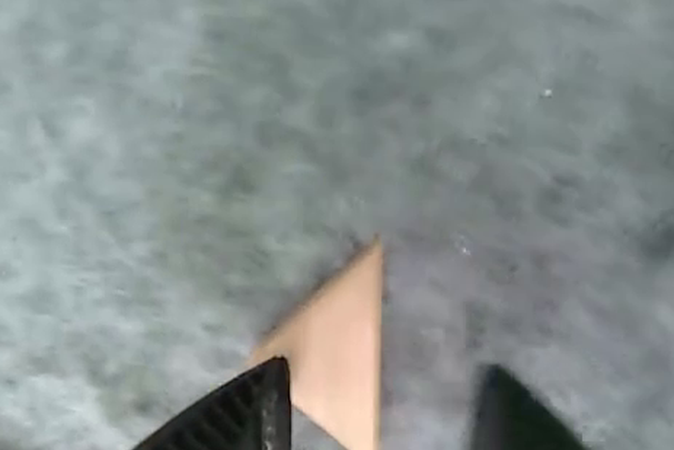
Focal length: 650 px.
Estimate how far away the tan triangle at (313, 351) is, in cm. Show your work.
Real size ~ 2.5 cm
Edges: (255, 351), (380, 353)
Size in the image = sqrt((380 - 255)**2 + (353 - 351)**2) = 125 px
Depth = focal length * real size / size in the image = 650 * 2.5 / 125 = 13.0 cm
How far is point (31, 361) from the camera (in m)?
0.143
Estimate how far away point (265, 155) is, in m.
0.120
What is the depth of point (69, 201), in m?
0.128
